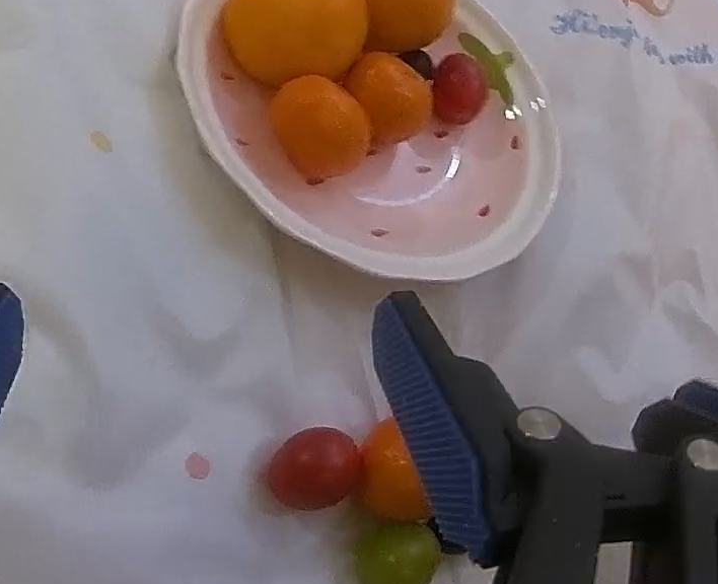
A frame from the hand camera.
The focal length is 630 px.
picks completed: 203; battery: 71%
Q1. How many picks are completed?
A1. 203 picks are completed.

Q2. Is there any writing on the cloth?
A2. Yes, blue writing.

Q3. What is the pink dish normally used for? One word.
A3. Serving

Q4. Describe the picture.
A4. A gripper with blue ridged pads is over a white printed cloth, near a few small round fruits and a pink dish holding orange and red fruit.

Q5. How far into the scene is the green grape near (393, 561), counting from the camera? Reply in plain English.
A5. The green grape near (393, 561) lies at roughly 217 millimeters from the camera.

